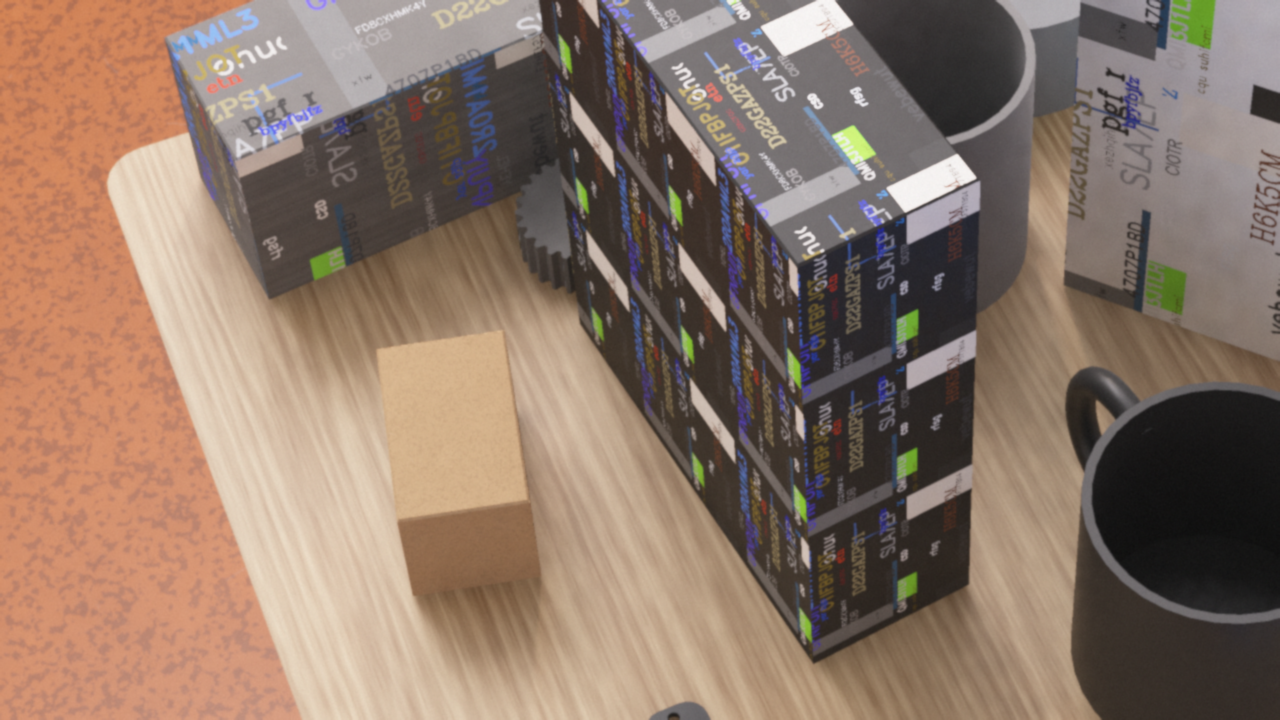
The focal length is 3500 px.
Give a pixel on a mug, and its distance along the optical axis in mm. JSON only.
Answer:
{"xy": [1182, 543], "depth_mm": 1133}

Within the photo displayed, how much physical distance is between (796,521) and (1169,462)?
0.409ft

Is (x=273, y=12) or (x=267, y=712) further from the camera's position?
(x=267, y=712)

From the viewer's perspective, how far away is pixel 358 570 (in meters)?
1.151

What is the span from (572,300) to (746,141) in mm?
244

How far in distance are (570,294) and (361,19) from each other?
4.69 inches

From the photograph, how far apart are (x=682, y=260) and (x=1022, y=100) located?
5.70 inches

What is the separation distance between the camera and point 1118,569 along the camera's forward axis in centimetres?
103.3

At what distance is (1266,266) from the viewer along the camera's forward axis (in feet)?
3.744

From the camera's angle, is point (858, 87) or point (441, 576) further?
point (441, 576)

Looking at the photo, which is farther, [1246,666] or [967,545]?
[967,545]

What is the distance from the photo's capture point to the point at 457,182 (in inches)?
48.03

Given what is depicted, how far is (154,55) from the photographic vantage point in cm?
222.5

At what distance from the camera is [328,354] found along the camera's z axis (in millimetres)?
1204

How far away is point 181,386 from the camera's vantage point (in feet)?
3.937

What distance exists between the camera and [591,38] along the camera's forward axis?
1.035 meters

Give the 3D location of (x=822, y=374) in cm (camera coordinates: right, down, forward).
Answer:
(5.2, 0.4, 99.6)

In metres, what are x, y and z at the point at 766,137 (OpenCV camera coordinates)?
(0.035, -0.062, 0.977)
